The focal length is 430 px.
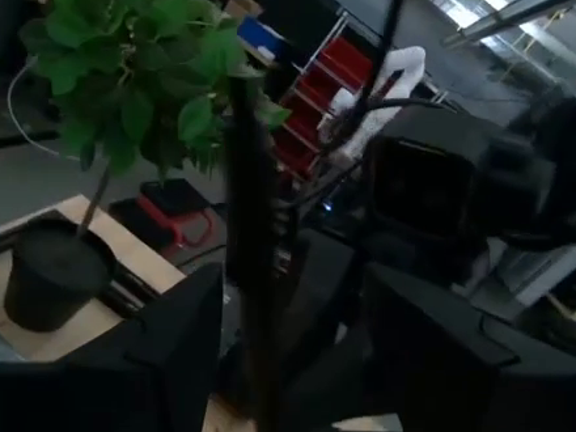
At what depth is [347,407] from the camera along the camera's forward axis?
148 millimetres

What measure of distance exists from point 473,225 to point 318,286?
7.1 centimetres

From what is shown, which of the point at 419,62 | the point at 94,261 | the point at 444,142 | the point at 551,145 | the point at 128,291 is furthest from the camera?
the point at 419,62

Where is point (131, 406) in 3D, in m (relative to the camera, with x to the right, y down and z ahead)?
(-0.018, 0.022, 0.048)

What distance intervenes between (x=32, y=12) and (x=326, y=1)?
2903 mm

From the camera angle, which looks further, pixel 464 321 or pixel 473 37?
pixel 473 37

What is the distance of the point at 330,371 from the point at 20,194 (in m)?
2.18

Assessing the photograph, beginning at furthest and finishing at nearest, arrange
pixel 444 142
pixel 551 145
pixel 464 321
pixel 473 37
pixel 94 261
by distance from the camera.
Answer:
pixel 473 37 → pixel 94 261 → pixel 551 145 → pixel 444 142 → pixel 464 321

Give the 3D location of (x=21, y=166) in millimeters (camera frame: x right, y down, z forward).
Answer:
(-1359, -250, 2062)

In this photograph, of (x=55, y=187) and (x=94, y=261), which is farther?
(x=55, y=187)

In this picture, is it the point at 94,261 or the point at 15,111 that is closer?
the point at 94,261

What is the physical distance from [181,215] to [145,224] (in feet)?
0.61

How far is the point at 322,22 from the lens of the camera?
425.9cm

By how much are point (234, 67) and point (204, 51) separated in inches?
1.34

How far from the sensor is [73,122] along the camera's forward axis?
0.33 metres

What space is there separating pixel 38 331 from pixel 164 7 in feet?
1.33

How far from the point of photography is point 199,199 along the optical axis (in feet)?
7.70

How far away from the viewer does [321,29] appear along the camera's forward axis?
168.03 inches

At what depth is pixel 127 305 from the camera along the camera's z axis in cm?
60.9

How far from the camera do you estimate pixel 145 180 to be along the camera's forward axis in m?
2.65

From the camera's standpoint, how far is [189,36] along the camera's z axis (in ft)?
1.05

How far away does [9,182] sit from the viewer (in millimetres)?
1920

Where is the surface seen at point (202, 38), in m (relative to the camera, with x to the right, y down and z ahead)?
(-0.068, -0.140, 0.328)
